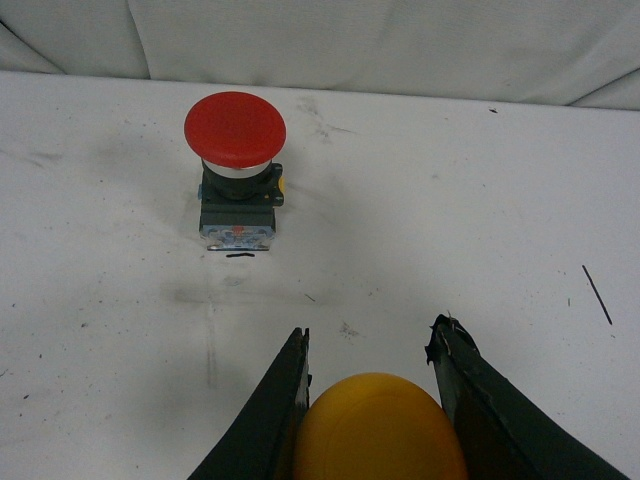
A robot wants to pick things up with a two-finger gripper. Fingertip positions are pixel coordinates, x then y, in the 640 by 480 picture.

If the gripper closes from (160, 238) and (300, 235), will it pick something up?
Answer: No

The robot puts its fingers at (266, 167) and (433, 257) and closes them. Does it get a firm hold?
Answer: No

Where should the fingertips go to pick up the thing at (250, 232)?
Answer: [[167, 167], [304, 180]]

